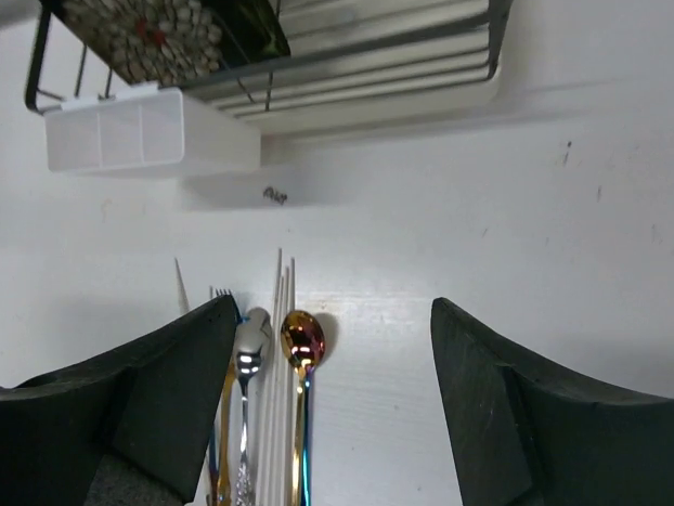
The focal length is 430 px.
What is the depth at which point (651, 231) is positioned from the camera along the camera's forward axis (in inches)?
11.71

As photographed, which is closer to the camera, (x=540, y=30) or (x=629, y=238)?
(x=629, y=238)

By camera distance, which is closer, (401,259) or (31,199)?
(401,259)

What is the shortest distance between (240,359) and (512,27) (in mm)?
378

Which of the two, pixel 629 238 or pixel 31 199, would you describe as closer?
pixel 629 238

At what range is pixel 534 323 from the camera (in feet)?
1.041

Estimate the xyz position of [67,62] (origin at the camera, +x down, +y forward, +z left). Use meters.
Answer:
(-0.270, 0.604, 0.381)

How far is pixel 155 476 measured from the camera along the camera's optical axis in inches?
3.55

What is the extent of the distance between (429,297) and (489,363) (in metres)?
0.269

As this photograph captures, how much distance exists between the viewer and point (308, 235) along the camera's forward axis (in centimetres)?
40.6

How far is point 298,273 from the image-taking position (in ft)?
1.323

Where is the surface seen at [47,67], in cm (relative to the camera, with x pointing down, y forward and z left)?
(-27.0, 62.2, 42.2)

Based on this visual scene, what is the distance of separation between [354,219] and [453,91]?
13.6cm

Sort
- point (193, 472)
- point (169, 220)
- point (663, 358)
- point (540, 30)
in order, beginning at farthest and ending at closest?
point (169, 220) → point (540, 30) → point (663, 358) → point (193, 472)

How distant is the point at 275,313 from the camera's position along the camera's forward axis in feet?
1.329

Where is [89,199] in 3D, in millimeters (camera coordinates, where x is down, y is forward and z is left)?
(-67, 536, 310)

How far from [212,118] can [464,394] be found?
287 mm

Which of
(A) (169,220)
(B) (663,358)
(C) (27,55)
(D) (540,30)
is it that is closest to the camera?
(B) (663,358)

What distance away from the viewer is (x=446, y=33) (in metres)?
0.233

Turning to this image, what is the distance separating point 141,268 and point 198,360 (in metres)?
0.411

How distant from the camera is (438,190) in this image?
1.195ft

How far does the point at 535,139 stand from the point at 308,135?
0.690 ft

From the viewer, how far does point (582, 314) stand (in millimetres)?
306
